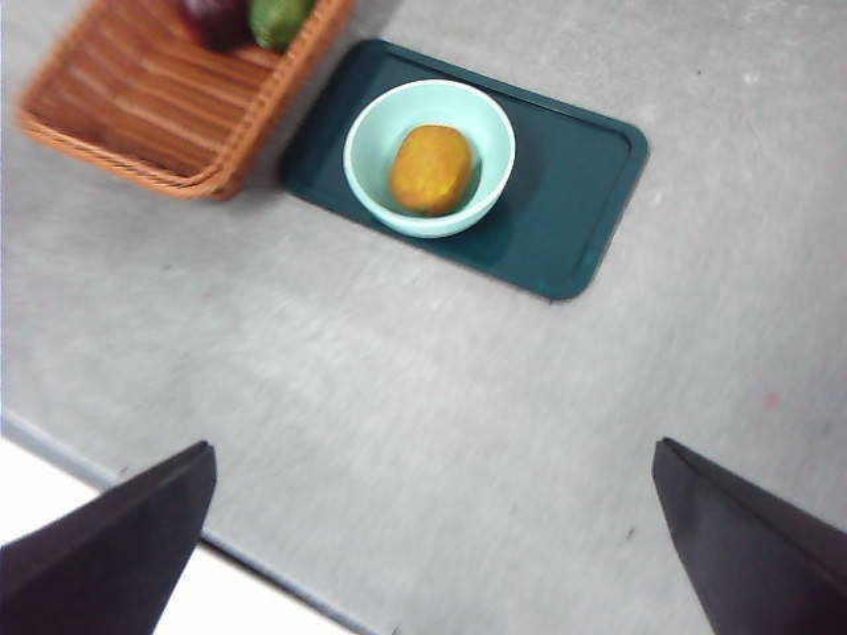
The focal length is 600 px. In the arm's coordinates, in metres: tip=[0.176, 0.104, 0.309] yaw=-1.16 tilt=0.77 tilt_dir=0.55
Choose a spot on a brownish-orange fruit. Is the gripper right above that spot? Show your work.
Brownish-orange fruit: pixel (430, 171)
Spot straight below the gripper: (490, 528)
Error right in the image: about -0.034 m
Error up in the image: about 0.237 m
Image right, in the arm's axes = (cos(yaw), sin(yaw)) = (cos(-1.16), sin(-1.16)) = (0.399, -0.917)
Image up, in the arm's axes = (-sin(yaw), cos(yaw)) = (0.917, 0.399)
Move = error right * image right + error up * image up = -0.034 * (0.399, -0.917) + 0.237 * (0.917, 0.399) = (0.204, 0.126) m
New position = tip + move = (0.176, 0.104) + (0.204, 0.126) = (0.380, 0.230) m
Length of the move = sqrt(0.204^2 + 0.126^2) = 0.240 m
Lined up (within 0.02 m)? 0.240 >= 0.02, so no
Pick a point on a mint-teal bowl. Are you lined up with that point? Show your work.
Mint-teal bowl: pixel (440, 102)
Spot straight below the gripper: (490, 528)
Error right in the image: about -0.028 m
Error up in the image: about 0.299 m
Image right, in the arm's axes = (cos(yaw), sin(yaw)) = (cos(-1.16), sin(-1.16)) = (0.399, -0.917)
Image up, in the arm's axes = (-sin(yaw), cos(yaw)) = (0.917, 0.399)
Move = error right * image right + error up * image up = -0.028 * (0.399, -0.917) + 0.299 * (0.917, 0.399) = (0.263, 0.145) m
New position = tip + move = (0.176, 0.104) + (0.263, 0.145) = (0.439, 0.249) m
Length of the move = sqrt(0.263^2 + 0.145^2) = 0.300 m
Lined up (within 0.02 m)? 0.300 >= 0.02, so no
